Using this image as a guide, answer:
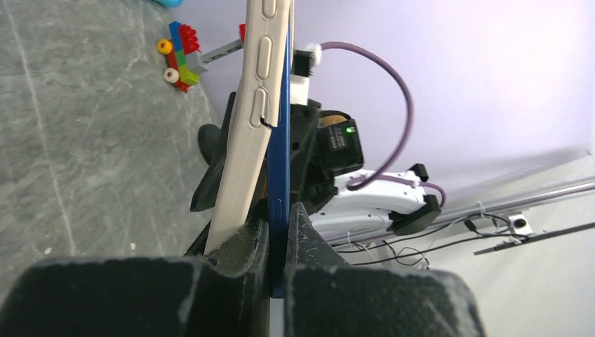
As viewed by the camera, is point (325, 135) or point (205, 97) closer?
point (325, 135)

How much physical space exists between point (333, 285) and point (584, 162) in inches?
43.02

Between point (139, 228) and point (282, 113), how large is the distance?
1.347 ft

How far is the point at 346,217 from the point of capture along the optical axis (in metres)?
0.53

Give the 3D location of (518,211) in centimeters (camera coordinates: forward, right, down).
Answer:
(76.3, 56.6, 10.5)

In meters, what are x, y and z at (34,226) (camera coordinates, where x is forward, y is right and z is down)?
(0.311, -0.272, 0.058)

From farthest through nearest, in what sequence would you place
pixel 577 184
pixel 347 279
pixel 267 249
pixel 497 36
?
1. pixel 577 184
2. pixel 497 36
3. pixel 267 249
4. pixel 347 279

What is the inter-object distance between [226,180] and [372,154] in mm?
717

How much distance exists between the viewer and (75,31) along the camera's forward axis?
42.9 cm

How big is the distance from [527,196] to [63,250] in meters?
0.94

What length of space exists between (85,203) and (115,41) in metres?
0.29

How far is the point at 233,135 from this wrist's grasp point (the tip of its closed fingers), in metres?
0.06

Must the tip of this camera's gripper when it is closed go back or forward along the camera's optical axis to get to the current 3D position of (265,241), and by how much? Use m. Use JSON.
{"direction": "back", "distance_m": 0.055}

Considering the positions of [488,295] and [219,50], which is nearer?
[219,50]

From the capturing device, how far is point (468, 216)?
77.7 centimetres

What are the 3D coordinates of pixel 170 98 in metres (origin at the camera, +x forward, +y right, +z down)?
(0.594, -0.248, -0.141)

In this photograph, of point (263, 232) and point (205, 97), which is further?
point (205, 97)

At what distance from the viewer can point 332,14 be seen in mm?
671

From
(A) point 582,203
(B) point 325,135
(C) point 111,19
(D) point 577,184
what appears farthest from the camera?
(A) point 582,203

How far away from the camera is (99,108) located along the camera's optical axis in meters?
0.43

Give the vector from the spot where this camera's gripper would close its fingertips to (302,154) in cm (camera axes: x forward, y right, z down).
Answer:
(12.0, 1.1, -3.1)

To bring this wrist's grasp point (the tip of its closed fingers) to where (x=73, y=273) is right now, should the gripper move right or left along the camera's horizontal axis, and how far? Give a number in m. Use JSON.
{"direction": "left", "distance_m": 0.019}

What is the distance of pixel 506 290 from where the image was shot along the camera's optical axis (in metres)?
1.10

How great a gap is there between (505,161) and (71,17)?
98.8 centimetres

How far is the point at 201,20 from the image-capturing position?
28.27 inches

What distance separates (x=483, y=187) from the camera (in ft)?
2.78

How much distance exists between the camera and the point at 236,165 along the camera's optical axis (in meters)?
0.10
